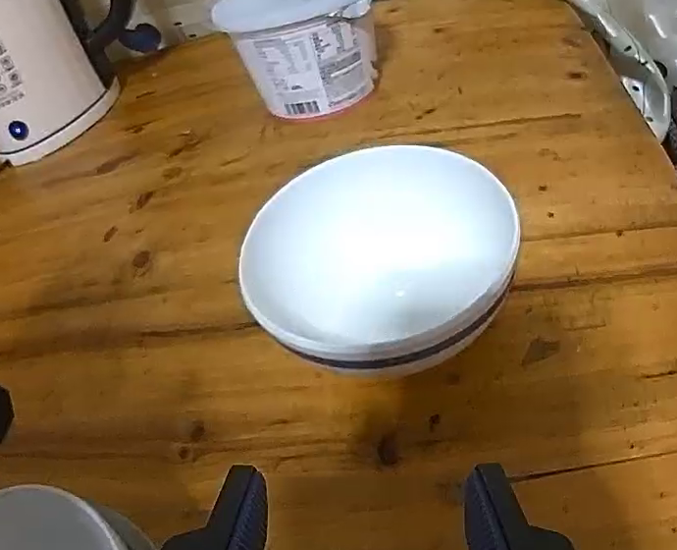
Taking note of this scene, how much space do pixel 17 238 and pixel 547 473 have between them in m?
0.410

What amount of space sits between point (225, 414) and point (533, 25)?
40.2cm

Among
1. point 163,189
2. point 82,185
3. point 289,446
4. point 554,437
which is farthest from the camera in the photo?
point 82,185

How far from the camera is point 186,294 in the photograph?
328mm

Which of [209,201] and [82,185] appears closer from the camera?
[209,201]

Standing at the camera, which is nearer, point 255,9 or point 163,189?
point 255,9

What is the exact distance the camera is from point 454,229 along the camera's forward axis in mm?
252

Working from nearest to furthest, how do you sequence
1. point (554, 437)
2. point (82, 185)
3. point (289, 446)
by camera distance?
point (554, 437) < point (289, 446) < point (82, 185)

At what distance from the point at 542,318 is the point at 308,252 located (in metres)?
0.108

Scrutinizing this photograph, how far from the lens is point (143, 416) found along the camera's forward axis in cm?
27.7

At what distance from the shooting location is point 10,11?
42.6 cm

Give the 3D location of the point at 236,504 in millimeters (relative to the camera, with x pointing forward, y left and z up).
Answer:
(102, 19, -41)

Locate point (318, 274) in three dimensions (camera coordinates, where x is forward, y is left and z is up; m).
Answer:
(0.260, 0.009, 0.000)

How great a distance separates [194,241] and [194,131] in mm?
138

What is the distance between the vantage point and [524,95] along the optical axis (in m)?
0.386

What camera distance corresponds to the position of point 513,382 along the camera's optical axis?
0.790 feet

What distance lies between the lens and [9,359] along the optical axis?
13.06 inches

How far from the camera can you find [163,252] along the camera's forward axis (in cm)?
36.0

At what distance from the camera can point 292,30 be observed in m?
0.363

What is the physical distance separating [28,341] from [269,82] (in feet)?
0.769

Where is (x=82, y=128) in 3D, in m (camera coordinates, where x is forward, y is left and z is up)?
(0.521, 0.240, 0.141)

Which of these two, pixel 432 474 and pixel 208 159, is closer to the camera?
pixel 432 474

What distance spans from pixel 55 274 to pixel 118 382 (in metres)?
0.125
